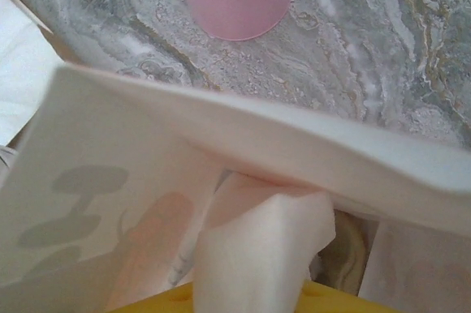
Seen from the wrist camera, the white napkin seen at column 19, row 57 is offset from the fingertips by twenty-two centimetres to the left.
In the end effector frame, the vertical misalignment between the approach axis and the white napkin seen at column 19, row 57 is four centimetres up.
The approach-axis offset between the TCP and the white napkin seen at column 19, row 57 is twenty-seven centimetres.
